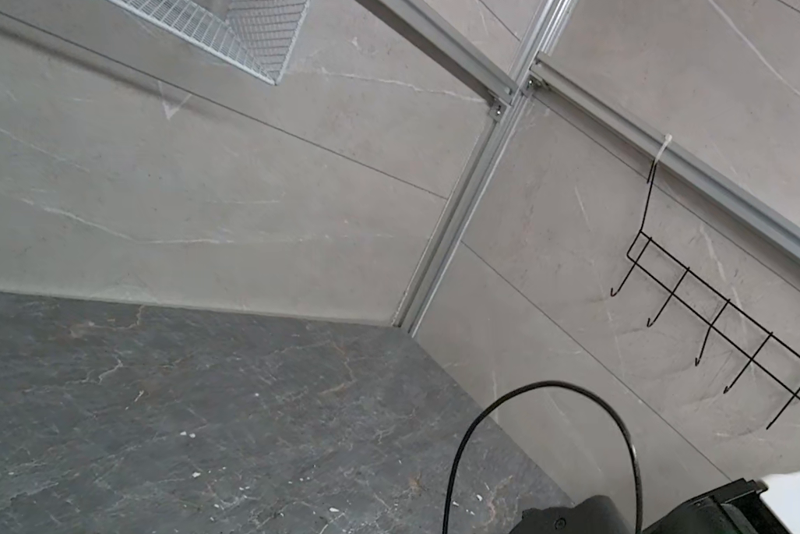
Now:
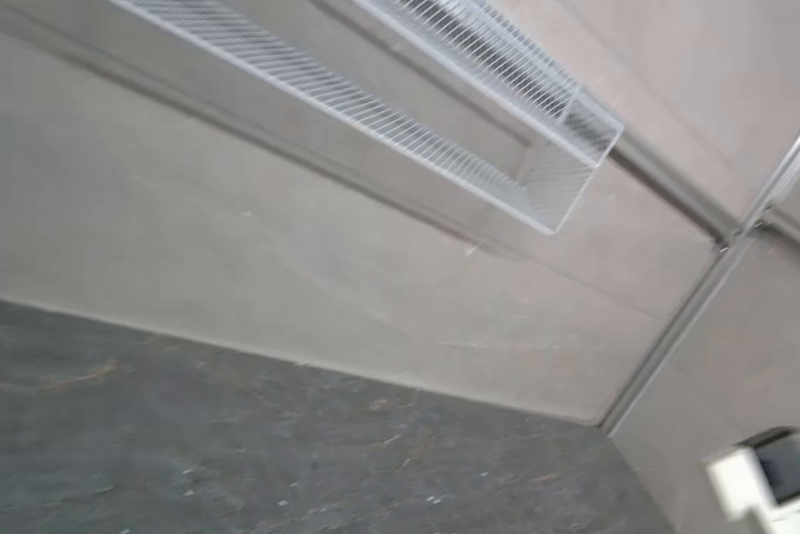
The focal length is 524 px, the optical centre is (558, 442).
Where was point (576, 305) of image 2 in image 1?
[339, 184]
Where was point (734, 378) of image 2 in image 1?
[528, 255]
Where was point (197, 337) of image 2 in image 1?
out of view
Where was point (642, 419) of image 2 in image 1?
[443, 311]
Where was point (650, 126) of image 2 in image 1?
out of view
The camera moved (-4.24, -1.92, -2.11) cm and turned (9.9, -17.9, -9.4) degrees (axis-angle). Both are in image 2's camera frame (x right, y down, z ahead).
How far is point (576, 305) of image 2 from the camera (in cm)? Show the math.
In image 1: (339, 184)
Lens distortion: small, but non-square pixels can throw off triangulation
Estimated depth ≈ 86.3 cm
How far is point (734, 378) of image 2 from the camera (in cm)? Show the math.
In image 1: (528, 255)
Lens distortion: small, but non-square pixels can throw off triangulation
Estimated depth ≈ 93.4 cm
